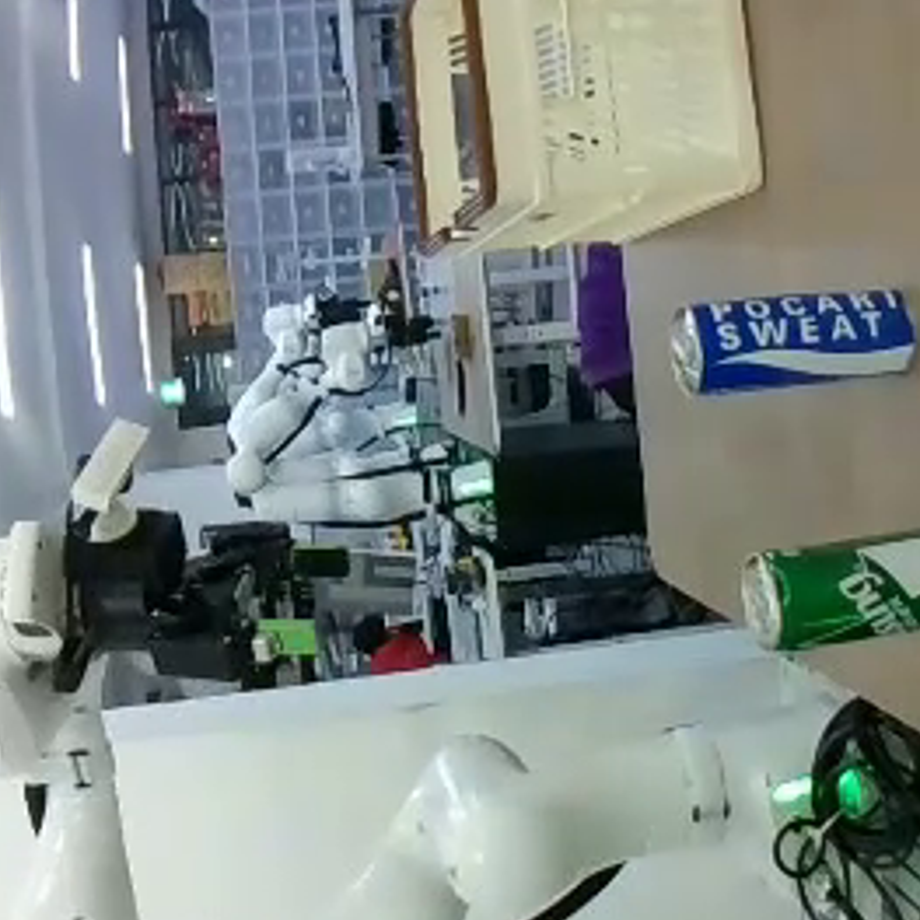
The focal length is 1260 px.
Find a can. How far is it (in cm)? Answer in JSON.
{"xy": [806, 334], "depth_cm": 68.2}
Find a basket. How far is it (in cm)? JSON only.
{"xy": [582, 103], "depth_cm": 83.4}
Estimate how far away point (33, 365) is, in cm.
487.5
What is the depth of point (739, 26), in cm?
84.5
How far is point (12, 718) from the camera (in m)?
0.819
